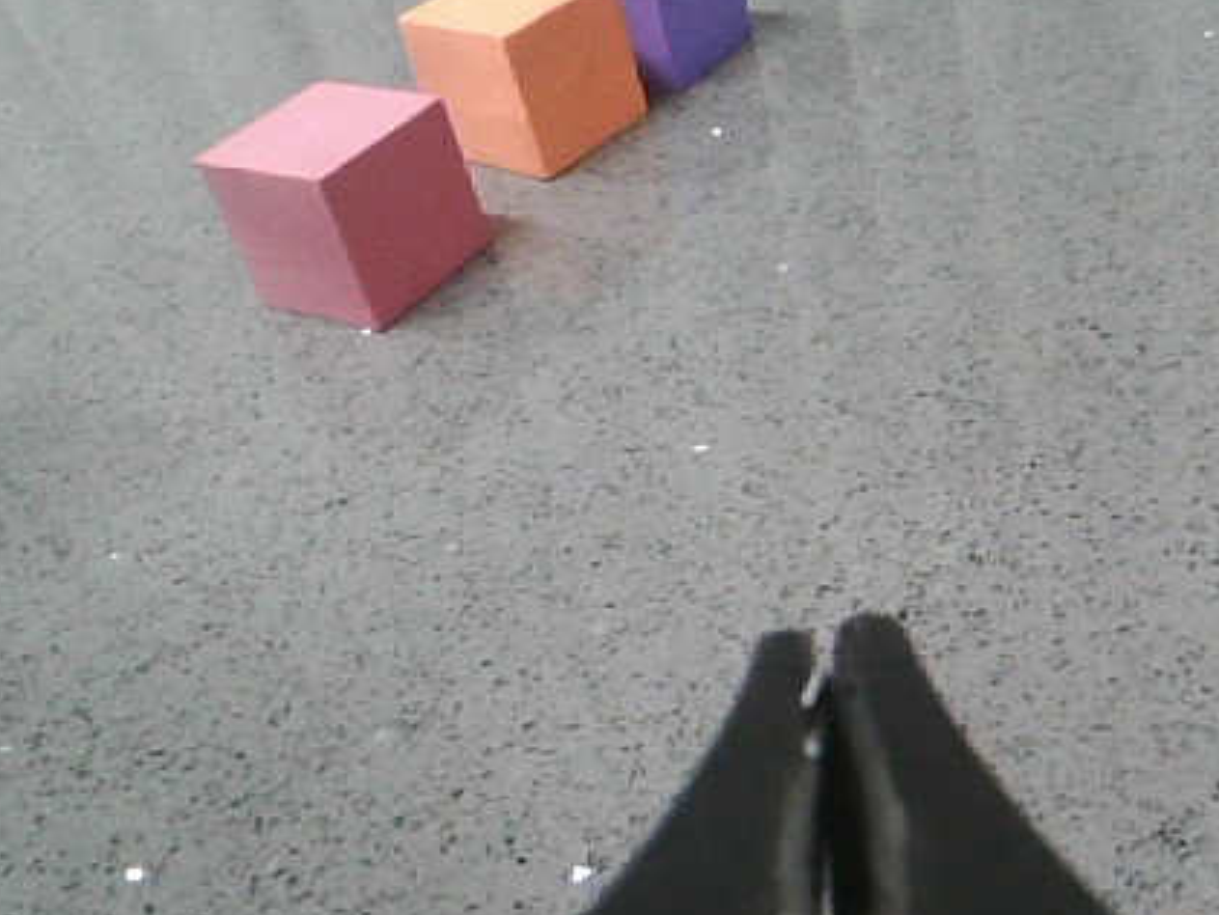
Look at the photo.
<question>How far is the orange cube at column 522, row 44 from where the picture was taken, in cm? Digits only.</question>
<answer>52.8</answer>
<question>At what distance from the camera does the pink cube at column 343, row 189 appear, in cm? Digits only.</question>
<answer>45.7</answer>
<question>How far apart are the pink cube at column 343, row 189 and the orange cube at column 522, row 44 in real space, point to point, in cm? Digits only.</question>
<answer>10.3</answer>
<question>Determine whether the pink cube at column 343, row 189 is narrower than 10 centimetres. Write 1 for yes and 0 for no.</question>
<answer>1</answer>
